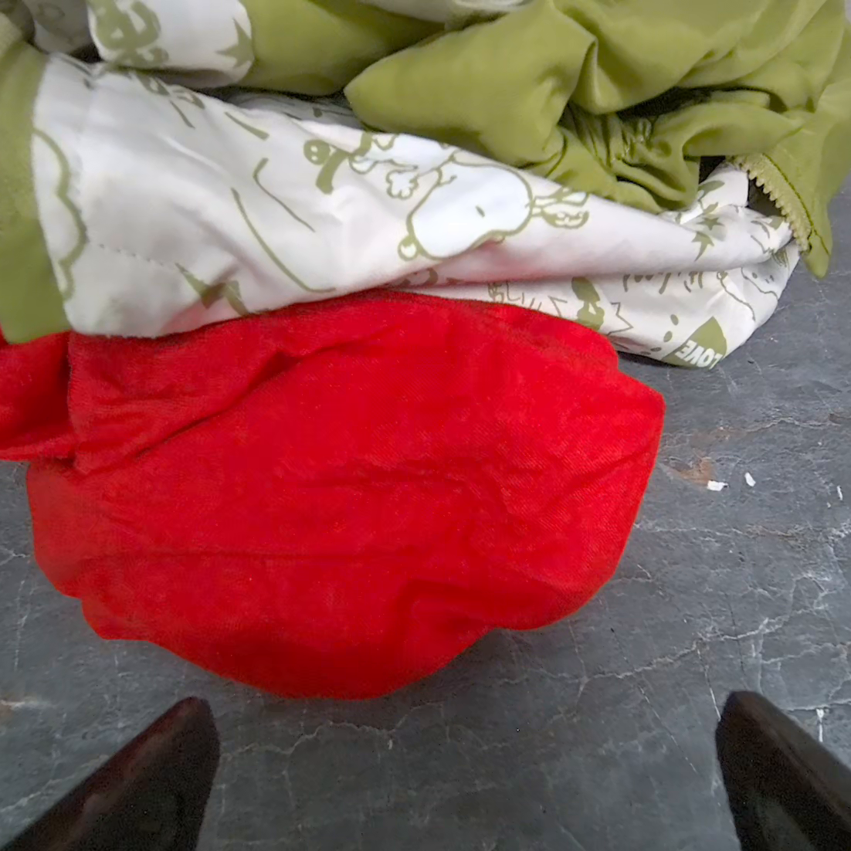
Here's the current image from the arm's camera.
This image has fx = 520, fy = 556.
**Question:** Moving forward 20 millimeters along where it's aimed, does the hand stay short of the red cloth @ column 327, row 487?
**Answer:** Yep.

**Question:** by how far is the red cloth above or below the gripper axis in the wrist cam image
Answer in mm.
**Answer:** Up 29 millimeters.

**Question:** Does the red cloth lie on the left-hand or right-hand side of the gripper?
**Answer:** Left.

